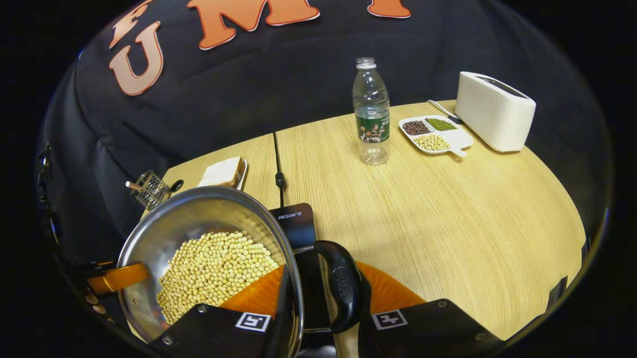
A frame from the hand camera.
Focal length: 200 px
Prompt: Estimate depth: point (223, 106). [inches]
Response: 20.7

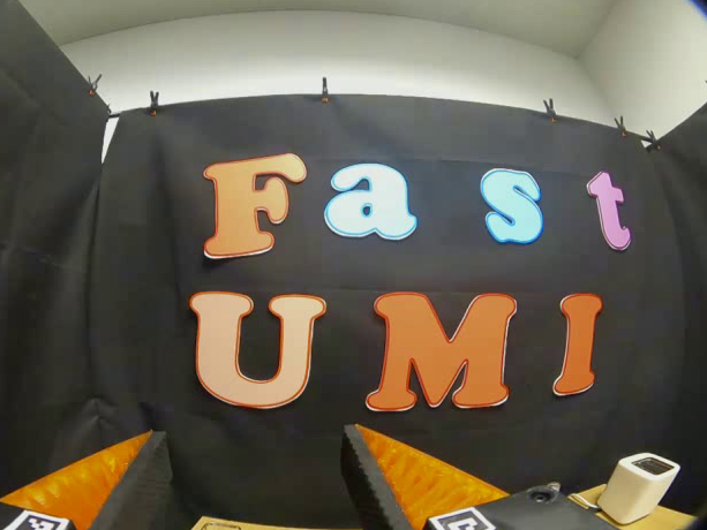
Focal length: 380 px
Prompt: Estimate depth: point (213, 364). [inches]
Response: 30.9

